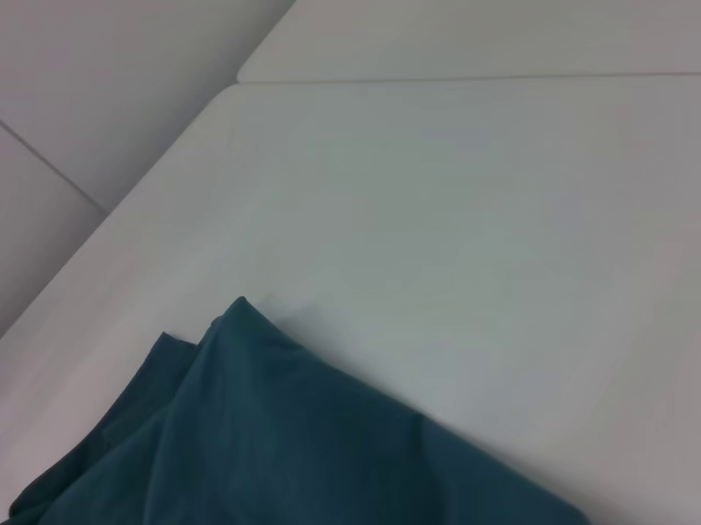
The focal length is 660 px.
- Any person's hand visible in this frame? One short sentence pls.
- No, there's no hand in view.
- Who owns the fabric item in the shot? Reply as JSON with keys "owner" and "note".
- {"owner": null, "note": "can't tell ownership from the photo"}
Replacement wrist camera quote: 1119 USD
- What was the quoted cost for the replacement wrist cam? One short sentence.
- The quote was 1119 USD.
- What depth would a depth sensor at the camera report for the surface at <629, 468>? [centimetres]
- 26.1 cm
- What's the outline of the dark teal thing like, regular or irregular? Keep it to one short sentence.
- It's irregular, rising to a rounded peak with long sloping sides.
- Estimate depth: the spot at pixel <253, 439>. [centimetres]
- 36.8 cm
